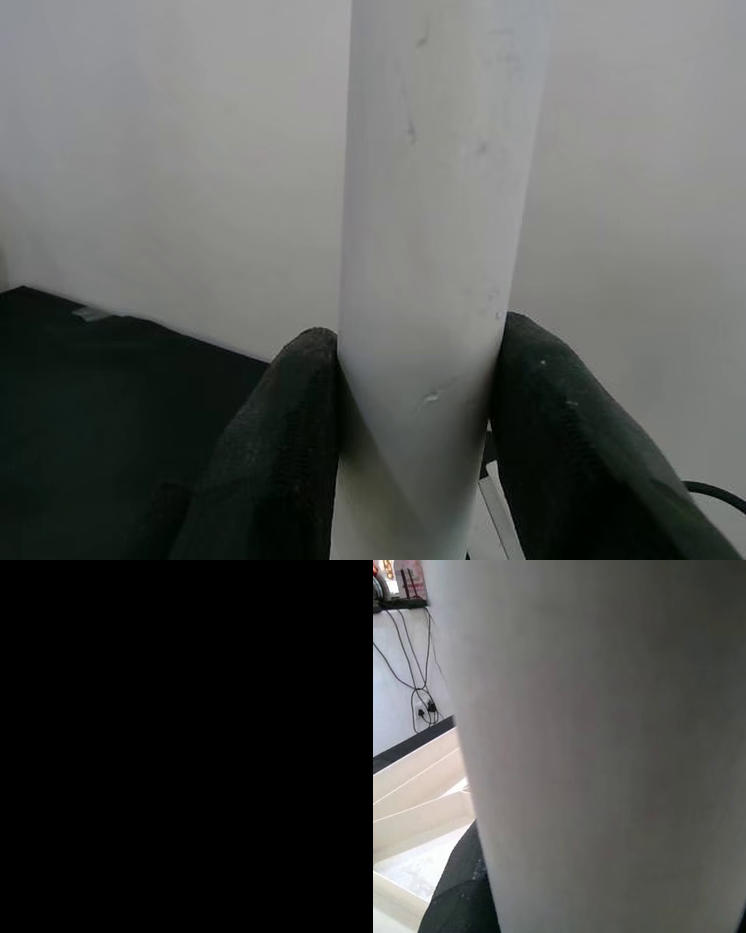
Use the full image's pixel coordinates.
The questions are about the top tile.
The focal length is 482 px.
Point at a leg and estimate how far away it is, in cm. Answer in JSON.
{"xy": [433, 210], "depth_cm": 6.8}
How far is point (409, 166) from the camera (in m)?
0.068
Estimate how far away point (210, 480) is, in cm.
5.9
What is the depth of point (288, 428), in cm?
6.5
